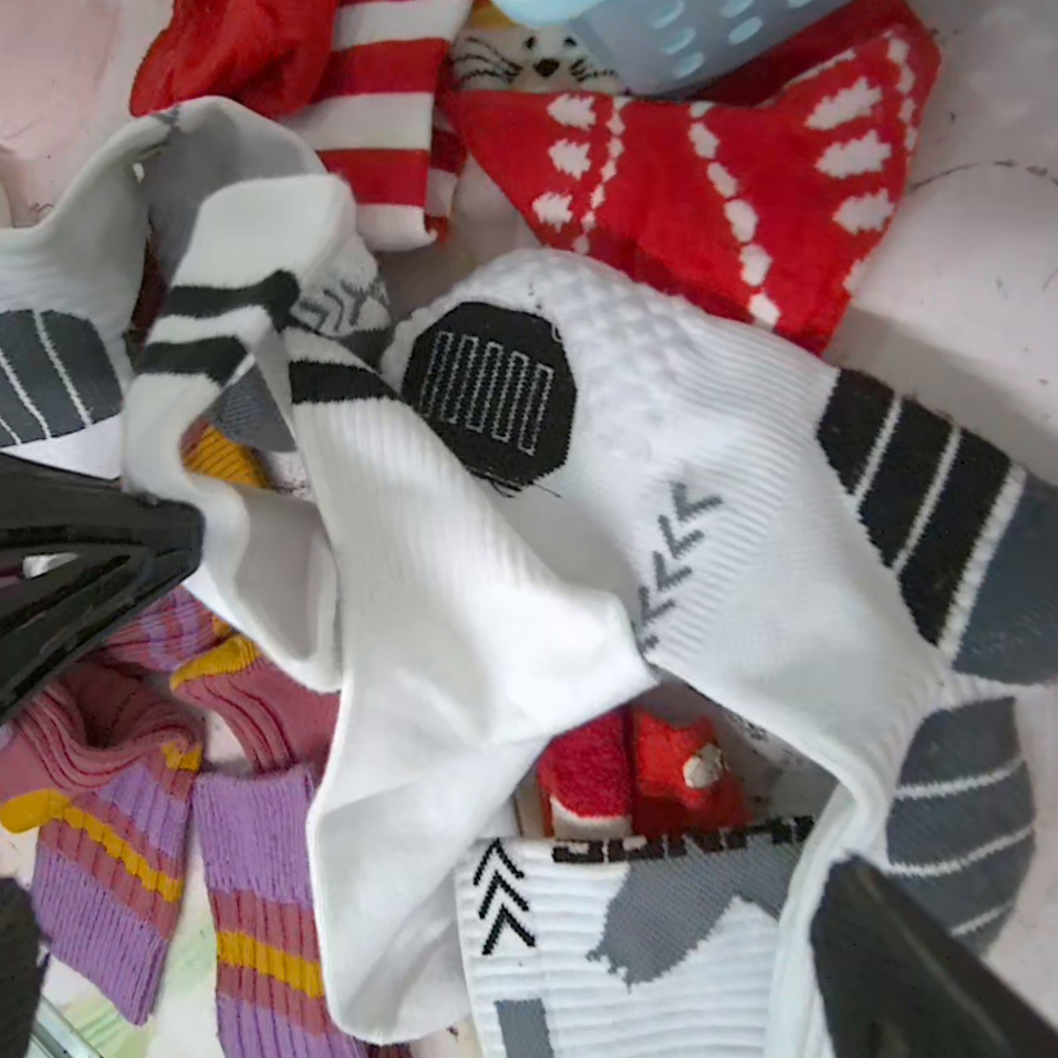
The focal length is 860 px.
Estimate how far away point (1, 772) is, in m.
0.35
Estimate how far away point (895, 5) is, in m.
0.22
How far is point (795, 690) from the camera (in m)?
0.18
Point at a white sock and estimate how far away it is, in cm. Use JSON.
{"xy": [397, 598], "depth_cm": 21.5}
